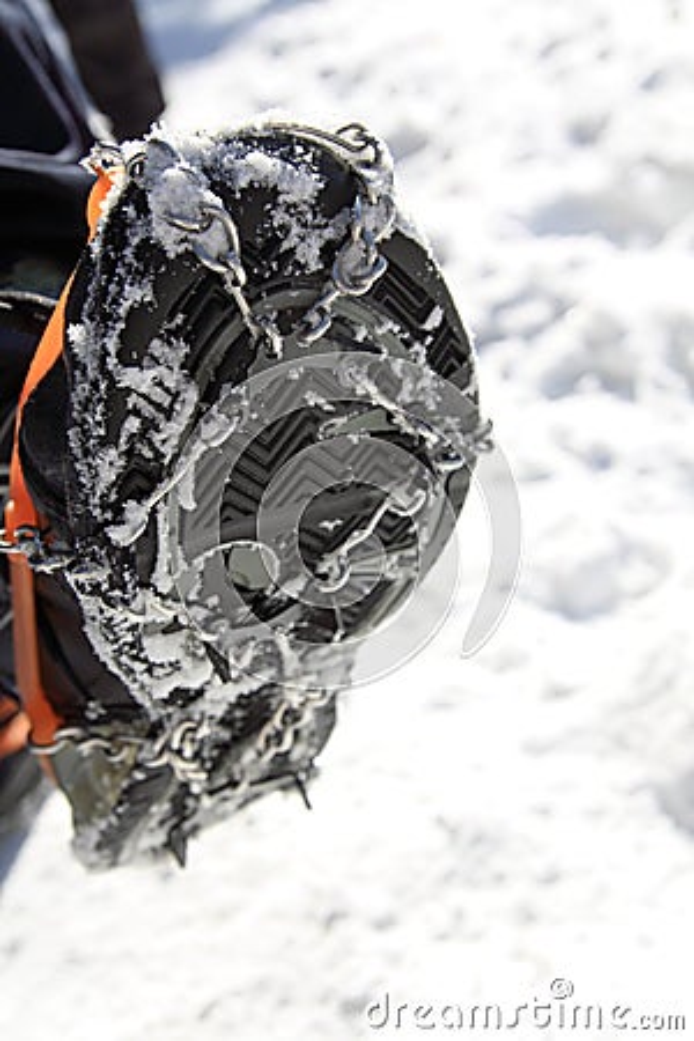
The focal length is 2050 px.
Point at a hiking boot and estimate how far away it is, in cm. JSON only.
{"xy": [234, 470], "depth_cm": 69.0}
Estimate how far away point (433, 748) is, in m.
0.930
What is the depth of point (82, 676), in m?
0.782
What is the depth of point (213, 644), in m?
0.729
